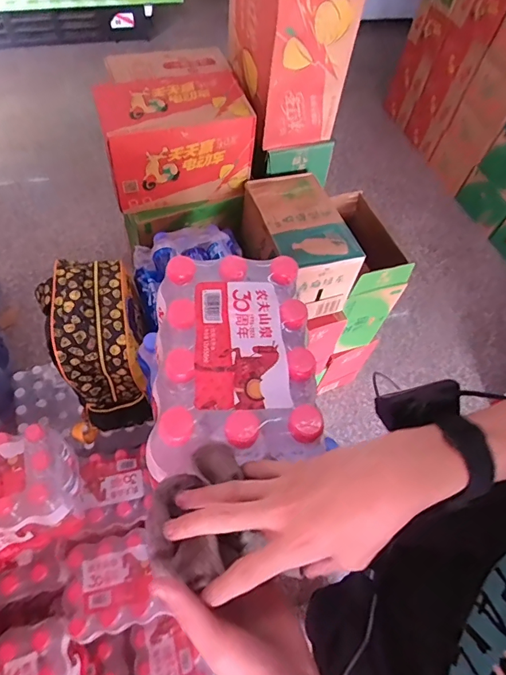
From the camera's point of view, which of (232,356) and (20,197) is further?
(20,197)

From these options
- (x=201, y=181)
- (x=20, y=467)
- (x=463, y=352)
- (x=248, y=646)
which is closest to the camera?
(x=248, y=646)

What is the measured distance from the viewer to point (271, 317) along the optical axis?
1.512 ft

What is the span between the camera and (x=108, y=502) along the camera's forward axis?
3.276 feet

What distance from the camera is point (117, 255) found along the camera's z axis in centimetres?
209.9

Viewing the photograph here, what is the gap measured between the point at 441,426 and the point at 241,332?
202 mm

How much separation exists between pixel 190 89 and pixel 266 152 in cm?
23.4

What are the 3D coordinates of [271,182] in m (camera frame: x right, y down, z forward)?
(0.048, -0.409, 1.097)

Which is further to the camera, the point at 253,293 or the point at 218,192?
the point at 218,192

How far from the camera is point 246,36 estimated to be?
0.94 m

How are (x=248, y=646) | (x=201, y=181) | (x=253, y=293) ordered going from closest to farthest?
1. (x=248, y=646)
2. (x=253, y=293)
3. (x=201, y=181)

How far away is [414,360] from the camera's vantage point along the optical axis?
1.93m

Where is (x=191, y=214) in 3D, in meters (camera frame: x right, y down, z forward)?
(-0.163, -0.327, 1.104)

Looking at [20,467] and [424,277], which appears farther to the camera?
[424,277]

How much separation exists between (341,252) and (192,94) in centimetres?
50.2

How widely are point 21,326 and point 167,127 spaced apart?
1.26 metres

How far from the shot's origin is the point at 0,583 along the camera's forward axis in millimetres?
902

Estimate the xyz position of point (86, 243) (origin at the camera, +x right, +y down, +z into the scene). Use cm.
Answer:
(-79.0, -44.8, 196.2)

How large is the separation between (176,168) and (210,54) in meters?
0.40

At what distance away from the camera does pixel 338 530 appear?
33.2cm

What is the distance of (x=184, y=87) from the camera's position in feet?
3.14

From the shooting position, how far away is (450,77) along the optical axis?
2197mm

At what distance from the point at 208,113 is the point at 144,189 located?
9.14 inches
